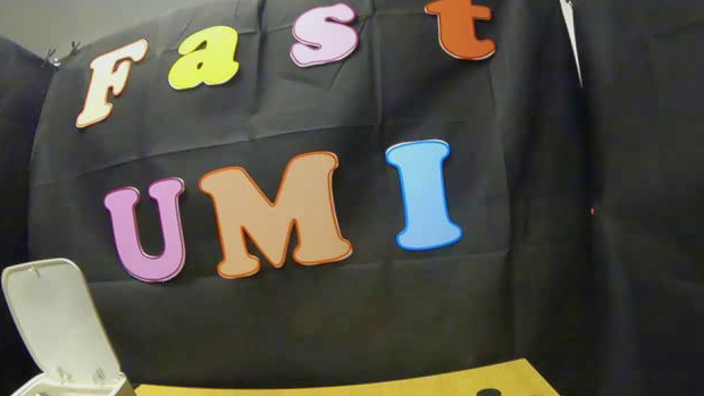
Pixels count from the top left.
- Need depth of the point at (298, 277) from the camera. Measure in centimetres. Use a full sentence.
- The point at (298, 277) has a depth from the camera of 108.9 centimetres.
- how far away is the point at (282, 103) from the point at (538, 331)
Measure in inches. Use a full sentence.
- In the real scene, the point at (538, 331) and the point at (282, 103) are separated by 46.4 inches, point to point.
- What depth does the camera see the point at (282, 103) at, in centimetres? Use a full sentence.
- Looking through the camera, the point at (282, 103) is about 114.4 centimetres away.
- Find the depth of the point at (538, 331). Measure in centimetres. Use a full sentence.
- From the lens, the point at (538, 331) is about 104.8 centimetres away.
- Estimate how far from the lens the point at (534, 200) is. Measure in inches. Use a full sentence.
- From the lens, the point at (534, 200) is about 43.1 inches away.
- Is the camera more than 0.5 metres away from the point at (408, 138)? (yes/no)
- yes
